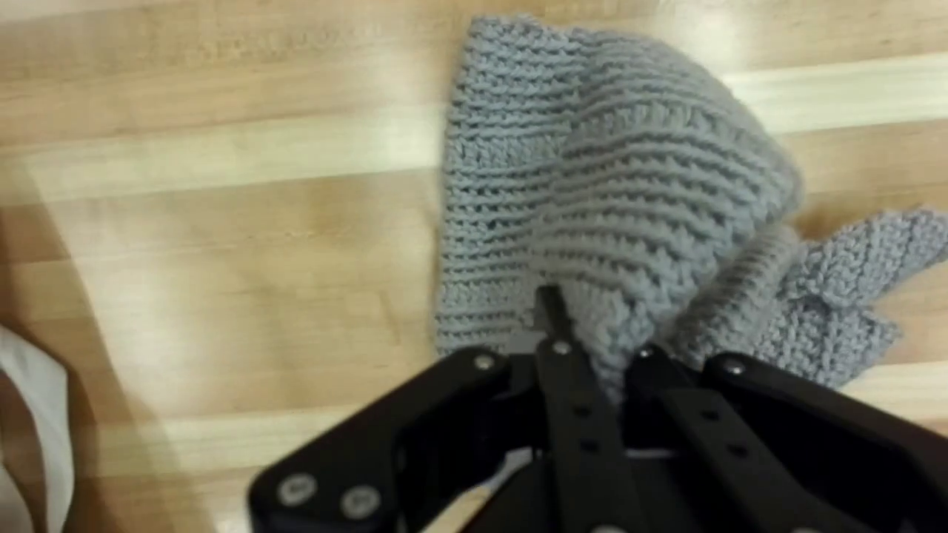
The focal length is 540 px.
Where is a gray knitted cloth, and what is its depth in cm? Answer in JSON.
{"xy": [623, 189], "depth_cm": 15.0}
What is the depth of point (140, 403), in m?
0.257
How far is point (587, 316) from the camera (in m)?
0.137
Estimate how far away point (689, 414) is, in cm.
9.6
